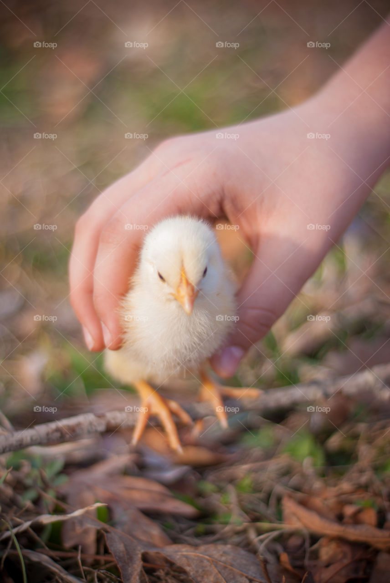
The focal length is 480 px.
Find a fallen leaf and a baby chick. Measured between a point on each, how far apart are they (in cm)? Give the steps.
Fallen leaf: pixel (128, 493), depth ≈ 17.6 cm
Baby chick: pixel (175, 319), depth ≈ 17.9 cm
Gap across the image ≈ 6.6 cm
Depth gap = 17.9 - 17.6 = 0.3 cm
Straight-line distance = sqrt(gap across the image^2 + depth gap^2) = sqrt(6.6^2 + 0.3^2) = 6.6 cm
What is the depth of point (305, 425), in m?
0.199
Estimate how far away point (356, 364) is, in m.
0.206
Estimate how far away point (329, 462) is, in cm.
19.2
